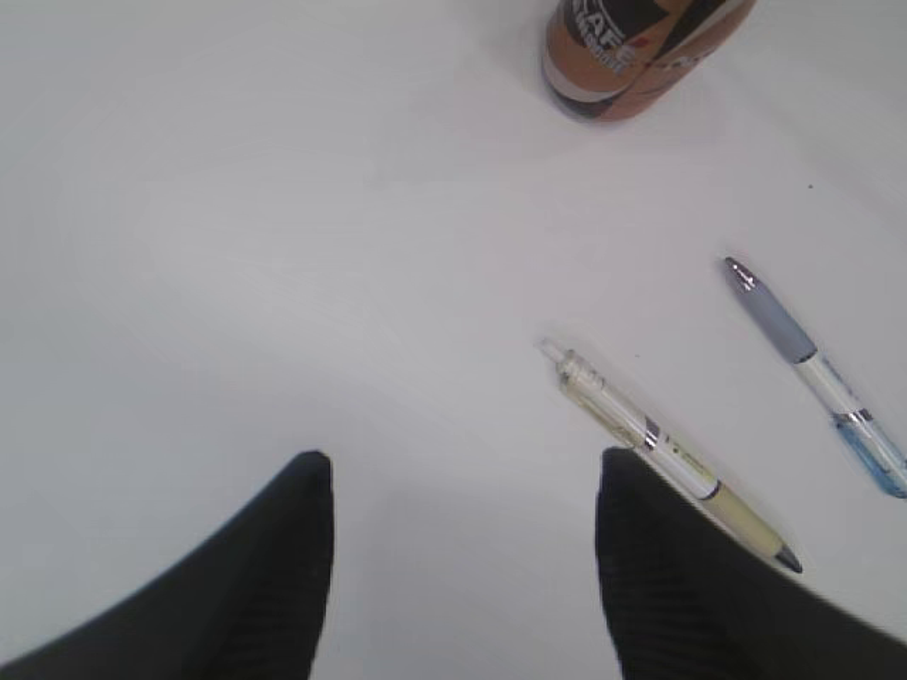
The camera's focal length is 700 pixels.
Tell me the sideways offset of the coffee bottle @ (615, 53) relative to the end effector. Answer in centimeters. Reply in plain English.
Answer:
I need to move sideways to line up with the coffee bottle @ (615, 53), and the move is 5.4 cm right.
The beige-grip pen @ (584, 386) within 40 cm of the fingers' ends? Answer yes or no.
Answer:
yes
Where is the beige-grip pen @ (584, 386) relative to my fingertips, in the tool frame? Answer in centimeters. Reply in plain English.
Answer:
The TCP reaches the beige-grip pen @ (584, 386) after a tool-frame translation of 5.1 cm right, 6.0 cm down and 16.2 cm forward.
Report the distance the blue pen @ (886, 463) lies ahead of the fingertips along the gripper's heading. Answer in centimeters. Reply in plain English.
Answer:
Looking down the gripper's axis, the fingertips are behind the blue pen @ (886, 463) by 17.1 cm.
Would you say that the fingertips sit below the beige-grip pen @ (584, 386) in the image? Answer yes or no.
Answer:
Yes.
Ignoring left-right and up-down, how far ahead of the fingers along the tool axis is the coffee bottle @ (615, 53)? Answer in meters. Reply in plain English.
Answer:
The axial distance from the jaws to the coffee bottle @ (615, 53) is 0.168 m.
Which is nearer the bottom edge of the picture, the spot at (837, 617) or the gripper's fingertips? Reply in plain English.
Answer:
The spot at (837, 617) is nearer the bottom of the picture than the gripper's fingertips.
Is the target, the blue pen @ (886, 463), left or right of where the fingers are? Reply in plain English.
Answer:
Horizontally, the blue pen @ (886, 463) is offset from the gripper to the right.
